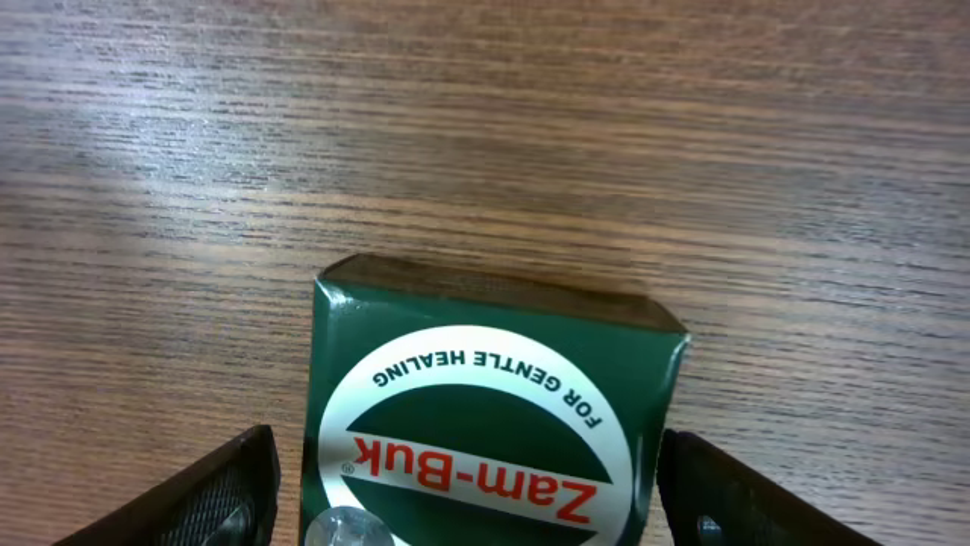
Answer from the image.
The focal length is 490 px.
1. Which direction along each gripper axis, and how far, to get the fingertips on the green Zam-Buk ointment box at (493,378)?
Right by 0.2 cm, then up by 2.2 cm, then back by 0.6 cm
